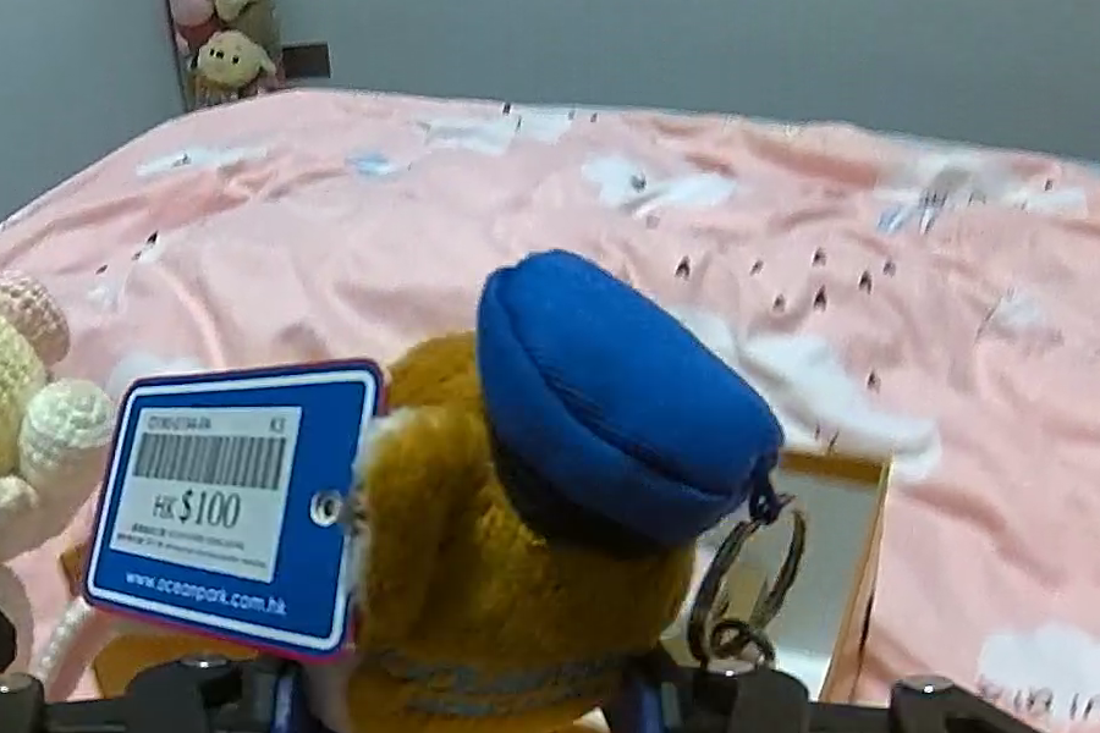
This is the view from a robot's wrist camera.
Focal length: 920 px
If the arm must stay on the far side of the blue price tag at <224, 508> from the blue cap at <610, 408>, which side of the blue price tag at <224, 508> should it be on, left or right? Answer: left
Which way does the blue price tag at <224, 508> travel if it's shoved inward, toward the photo's middle, right or left? Answer: right
